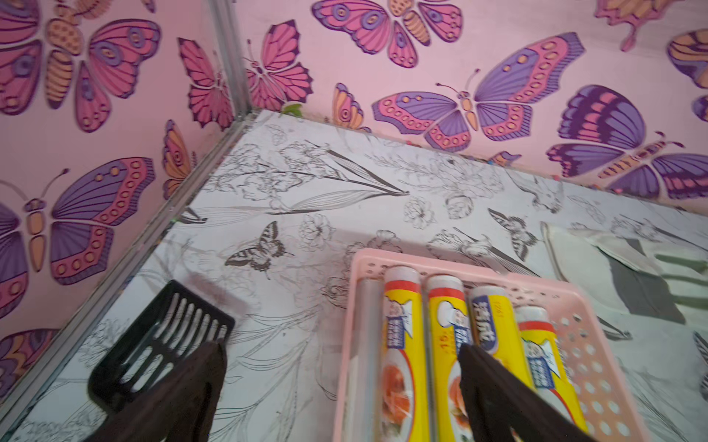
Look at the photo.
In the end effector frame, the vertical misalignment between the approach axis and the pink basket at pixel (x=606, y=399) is 15.3 centimetres down.
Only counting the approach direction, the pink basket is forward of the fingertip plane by 6.8 centimetres.
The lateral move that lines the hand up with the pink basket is 24.0 centimetres right.
